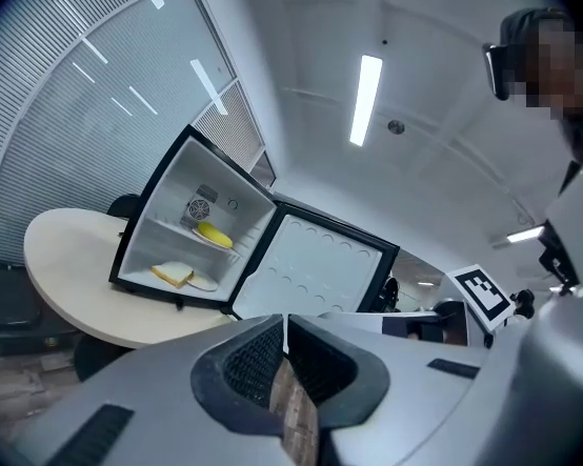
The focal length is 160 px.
**Please estimate how far the surface at (260, 87) lies from the surface at (411, 249). No need to be exact.**
I'd say 310 centimeters.

**depth of the surface at (323, 121)
No need to be exact.**
Somewhere near 225 centimeters.

**Taking depth into account, what's the distance between the surface at (302, 123) and the surface at (430, 237)? No need to be exact.**
Around 287 centimeters, point to point.

**Work out how far the surface at (352, 214) is from the camera's viewpoint. No need to be exact.**
Roughly 261 centimeters.

**Report the depth value at the surface at (179, 218). No need to be exact.**
I'd say 51 centimeters.

